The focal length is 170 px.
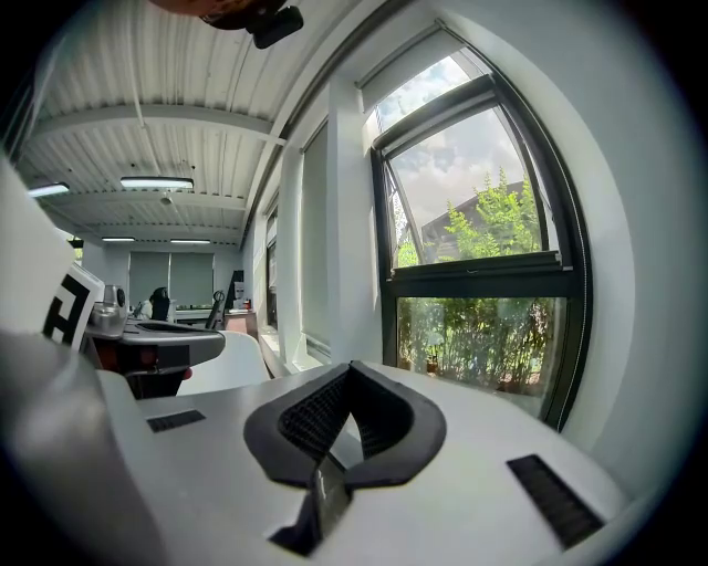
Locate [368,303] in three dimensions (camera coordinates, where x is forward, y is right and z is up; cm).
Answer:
(73.5, 7.5, -10.1)

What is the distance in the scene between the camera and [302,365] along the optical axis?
1287mm

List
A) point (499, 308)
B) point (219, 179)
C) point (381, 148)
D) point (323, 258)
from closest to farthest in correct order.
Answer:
point (499, 308) → point (381, 148) → point (323, 258) → point (219, 179)

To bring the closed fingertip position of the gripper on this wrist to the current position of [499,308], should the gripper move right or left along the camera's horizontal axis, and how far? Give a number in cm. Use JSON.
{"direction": "right", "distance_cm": 60.3}

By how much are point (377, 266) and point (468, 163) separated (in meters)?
0.650

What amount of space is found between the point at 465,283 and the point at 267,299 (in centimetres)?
293.7

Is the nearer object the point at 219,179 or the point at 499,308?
the point at 499,308

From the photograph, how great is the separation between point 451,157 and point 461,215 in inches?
11.90

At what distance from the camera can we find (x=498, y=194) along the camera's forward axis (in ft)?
1.639

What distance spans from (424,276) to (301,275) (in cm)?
106.5

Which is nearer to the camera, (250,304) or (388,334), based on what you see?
(388,334)

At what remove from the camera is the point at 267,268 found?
2794 mm

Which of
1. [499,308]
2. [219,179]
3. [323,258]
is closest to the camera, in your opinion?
[499,308]

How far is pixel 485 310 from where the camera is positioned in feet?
1.941

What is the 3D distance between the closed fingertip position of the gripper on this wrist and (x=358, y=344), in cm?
61.6

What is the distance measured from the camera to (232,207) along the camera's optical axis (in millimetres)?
2727

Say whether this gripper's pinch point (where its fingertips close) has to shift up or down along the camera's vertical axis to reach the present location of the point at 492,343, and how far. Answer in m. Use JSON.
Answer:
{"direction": "down", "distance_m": 0.210}

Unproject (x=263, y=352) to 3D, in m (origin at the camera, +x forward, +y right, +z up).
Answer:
(2.039, -1.198, -0.974)

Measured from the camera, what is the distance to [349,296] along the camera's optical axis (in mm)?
661

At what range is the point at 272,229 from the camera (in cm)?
259.0

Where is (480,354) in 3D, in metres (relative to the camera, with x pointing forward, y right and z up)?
(0.595, 0.563, -0.322)

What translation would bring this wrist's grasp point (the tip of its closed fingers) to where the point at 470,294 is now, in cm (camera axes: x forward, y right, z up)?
(41.6, 42.8, 0.4)

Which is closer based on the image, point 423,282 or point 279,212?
point 423,282

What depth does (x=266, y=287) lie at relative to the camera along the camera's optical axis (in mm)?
2767

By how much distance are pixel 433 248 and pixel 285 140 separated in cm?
187.6

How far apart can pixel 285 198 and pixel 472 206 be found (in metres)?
1.503

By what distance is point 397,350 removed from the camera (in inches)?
34.15
